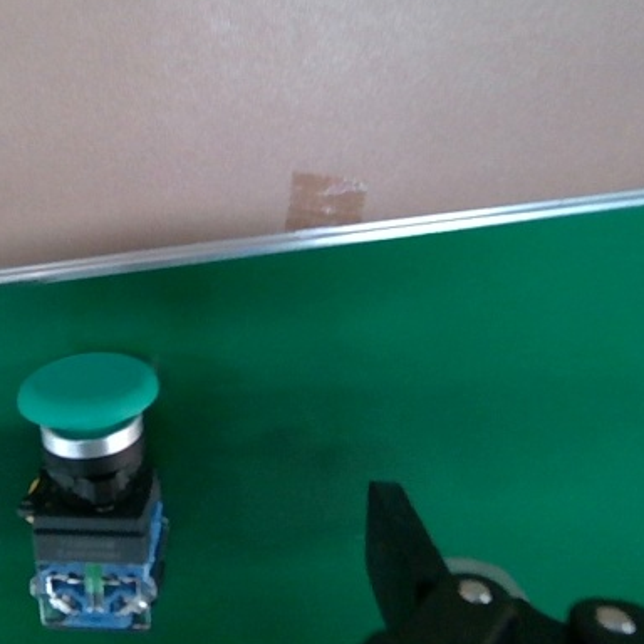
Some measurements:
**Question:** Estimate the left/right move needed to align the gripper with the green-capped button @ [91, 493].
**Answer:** Left: 1.0 inches.

